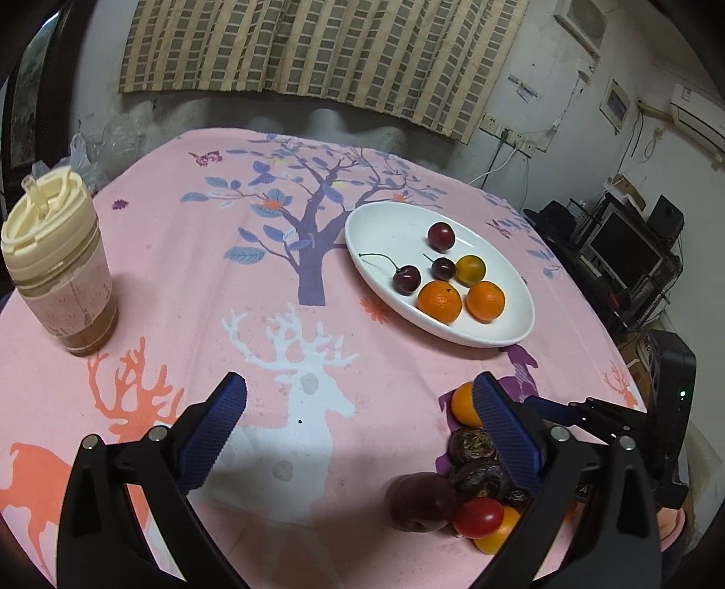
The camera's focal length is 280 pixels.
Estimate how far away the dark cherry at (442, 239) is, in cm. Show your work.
Real span ≈ 4.0 cm
Endpoints: (434, 223), (447, 249)
Span in the image = √((447 - 434)² + (249 - 223)²) = 29 px
Depth = focal length · real span / span in the image = 280 · 4.0 / 29 = 38.6 cm
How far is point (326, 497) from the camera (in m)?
0.138
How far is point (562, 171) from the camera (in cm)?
108.6
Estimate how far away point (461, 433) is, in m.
0.182
